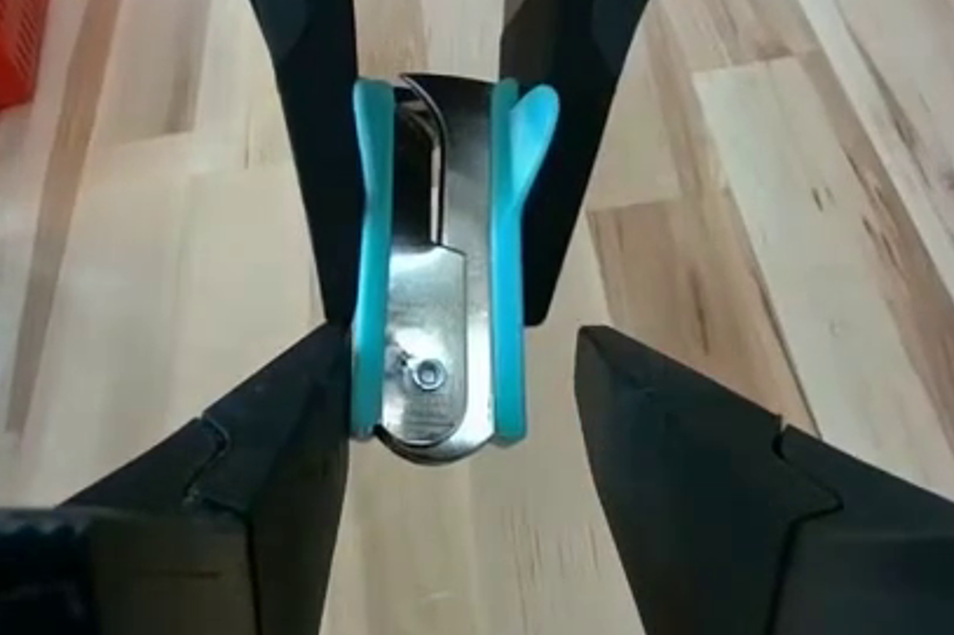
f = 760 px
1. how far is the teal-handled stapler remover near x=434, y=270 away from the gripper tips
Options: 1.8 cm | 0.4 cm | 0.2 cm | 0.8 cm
1.8 cm
